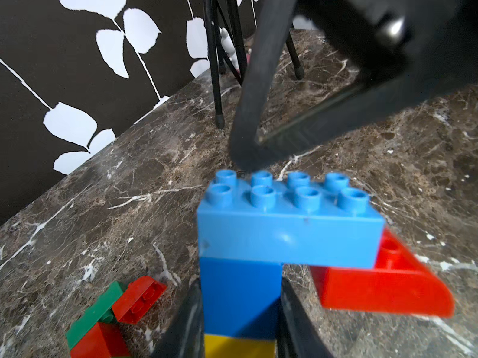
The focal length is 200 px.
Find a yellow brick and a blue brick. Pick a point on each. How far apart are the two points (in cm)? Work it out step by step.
Yellow brick: at (221, 347), depth: about 8.5 cm
Blue brick: at (241, 285), depth: about 7.7 cm
Gap across the image: about 3.0 cm
Depth gap = 8.5 - 7.7 = 0.8 cm
Straight-line distance = sqrt(gap across the image^2 + depth gap^2) = sqrt(3.0^2 + 0.8^2) = 3.1 cm
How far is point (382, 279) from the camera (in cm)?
7.2
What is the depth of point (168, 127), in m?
0.450
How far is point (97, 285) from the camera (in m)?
0.271
